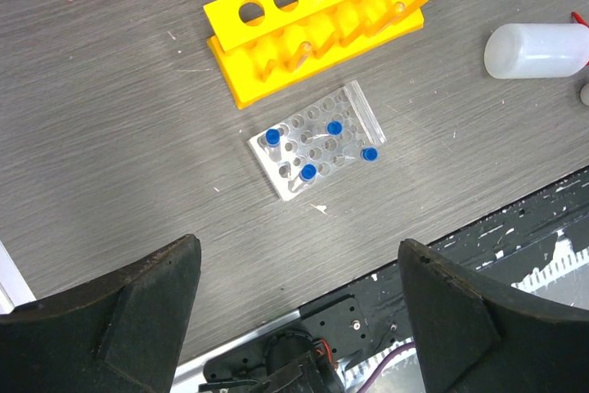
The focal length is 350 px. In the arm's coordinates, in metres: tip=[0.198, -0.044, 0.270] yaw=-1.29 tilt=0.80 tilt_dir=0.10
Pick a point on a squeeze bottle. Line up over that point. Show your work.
Squeeze bottle: at (532, 49)
Going straight down, the gripper lands at: (261, 195)
Gap right in the picture ≈ 0.290 m
Gap up in the picture ≈ 0.158 m
Picture right, in the arm's axes = (cos(yaw), sin(yaw)) = (cos(-1.29), sin(-1.29)) = (0.277, -0.961)
Picture up, in the arm's axes = (-sin(yaw), cos(yaw)) = (0.961, 0.277)
Move = gap right × picture right + gap up × picture up = 0.290 × (0.277, -0.961) + 0.158 × (0.961, 0.277) = (0.232, -0.235) m
New position = tip + move = (0.198, -0.044) + (0.232, -0.235) = (0.430, -0.279) m
Distance to move = √(0.232² + (-0.235)²) = 0.330 m
Lined up already (within 0.02 m)? 0.330 ≥ 0.02, so no
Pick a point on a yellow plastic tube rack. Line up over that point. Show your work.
Yellow plastic tube rack: at (276, 49)
Going straight down, the gripper lands at: (261, 195)
Gap right in the picture ≈ 0.016 m
Gap up in the picture ≈ 0.154 m
Picture right, in the arm's axes = (cos(yaw), sin(yaw)) = (cos(-1.29), sin(-1.29)) = (0.277, -0.961)
Picture up, in the arm's axes = (-sin(yaw), cos(yaw)) = (0.961, 0.277)
Move = gap right × picture right + gap up × picture up = 0.016 × (0.277, -0.961) + 0.154 × (0.961, 0.277) = (0.152, 0.027) m
New position = tip + move = (0.198, -0.044) + (0.152, 0.027) = (0.350, -0.017) m
Distance to move = √(0.152² + 0.027²) = 0.154 m
Lined up already (within 0.02 m)? 0.154 ≥ 0.02, so no
